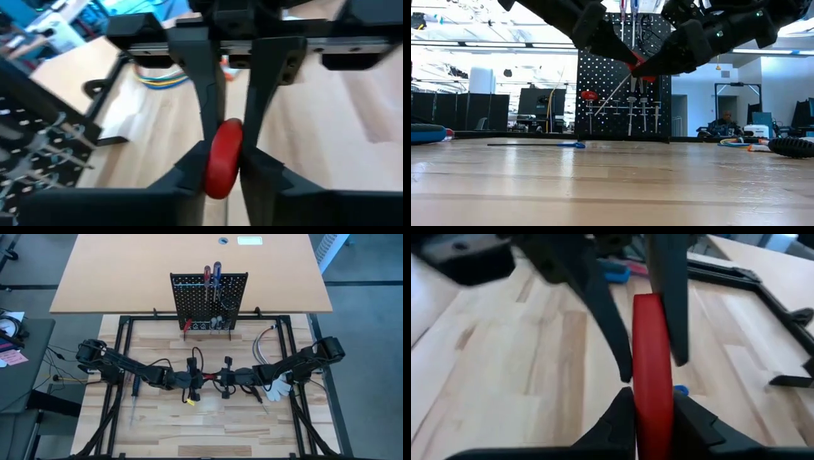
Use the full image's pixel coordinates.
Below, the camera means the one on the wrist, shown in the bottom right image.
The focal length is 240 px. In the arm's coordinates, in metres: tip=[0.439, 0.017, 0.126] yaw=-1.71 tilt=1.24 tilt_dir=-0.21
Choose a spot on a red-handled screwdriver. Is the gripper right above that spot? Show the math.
Red-handled screwdriver: at (652, 418)
Where the gripper would land: (655, 399)
Error right in the image ≈ -0.007 m
Error up in the image ≈ -0.023 m
Image right, in the arm's axes = (cos(yaw), sin(yaw)) = (cos(-1.71), sin(-1.71)) = (-0.139, -0.990)
Image up, in the arm's axes = (-sin(yaw), cos(yaw)) = (0.990, -0.139)
Move = error right × image right + error up × image up = -0.007 × (-0.139, -0.990) + (-0.023) × (0.990, -0.139) = (-0.022, 0.010) m
Target = tip + move = (0.439, 0.017) + (-0.022, 0.010) = (0.417, 0.027) m
Distance to move = √((-0.022)² + 0.010²) = 0.024 m
Lined up (within 0.02 m)? 0.024 ≥ 0.02, so no
